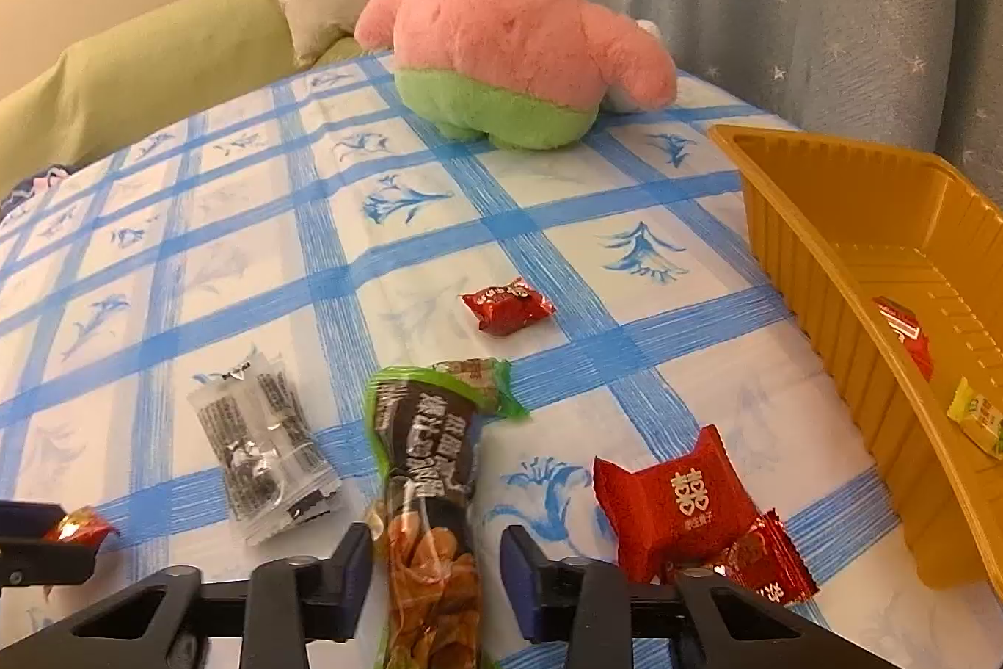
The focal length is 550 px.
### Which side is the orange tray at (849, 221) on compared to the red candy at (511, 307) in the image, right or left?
right

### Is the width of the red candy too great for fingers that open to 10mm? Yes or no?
yes

